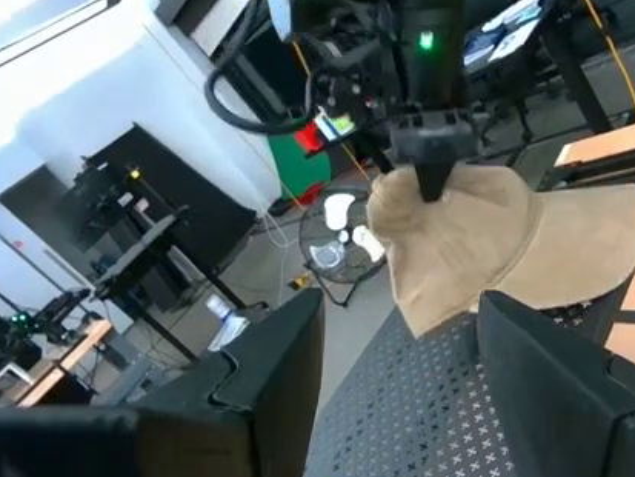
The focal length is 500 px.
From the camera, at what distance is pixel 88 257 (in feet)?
9.547

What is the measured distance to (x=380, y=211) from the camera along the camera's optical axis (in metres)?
0.410

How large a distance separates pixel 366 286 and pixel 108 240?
1.489 m

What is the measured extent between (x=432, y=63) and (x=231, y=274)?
12.740ft

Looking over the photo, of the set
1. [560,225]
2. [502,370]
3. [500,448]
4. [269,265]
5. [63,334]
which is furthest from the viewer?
[269,265]

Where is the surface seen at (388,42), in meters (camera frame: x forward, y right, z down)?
(0.329, 0.048, -0.132)

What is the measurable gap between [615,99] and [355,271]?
1.572 meters

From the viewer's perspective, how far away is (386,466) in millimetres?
362

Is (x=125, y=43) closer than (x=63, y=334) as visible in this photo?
No

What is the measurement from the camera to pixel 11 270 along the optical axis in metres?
3.382

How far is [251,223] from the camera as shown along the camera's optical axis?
434.4 cm

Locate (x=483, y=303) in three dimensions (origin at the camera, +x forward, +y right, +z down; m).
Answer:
(0.102, 0.035, 0.014)

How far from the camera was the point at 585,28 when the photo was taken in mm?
2275

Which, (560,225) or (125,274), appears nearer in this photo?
(560,225)

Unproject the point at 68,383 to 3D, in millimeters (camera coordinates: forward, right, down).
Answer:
(2391, -1138, 667)

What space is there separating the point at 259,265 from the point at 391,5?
143.27 inches

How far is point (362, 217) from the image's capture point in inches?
100.70

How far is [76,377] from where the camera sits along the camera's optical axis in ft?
7.888

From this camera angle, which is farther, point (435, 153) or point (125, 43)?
point (125, 43)

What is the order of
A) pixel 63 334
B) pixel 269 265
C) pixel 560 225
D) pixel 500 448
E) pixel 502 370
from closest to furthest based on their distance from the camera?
1. pixel 502 370
2. pixel 500 448
3. pixel 560 225
4. pixel 63 334
5. pixel 269 265

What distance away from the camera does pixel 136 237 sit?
9.670 ft

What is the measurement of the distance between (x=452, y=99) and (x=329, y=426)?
0.987ft

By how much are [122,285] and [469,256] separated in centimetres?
273.9
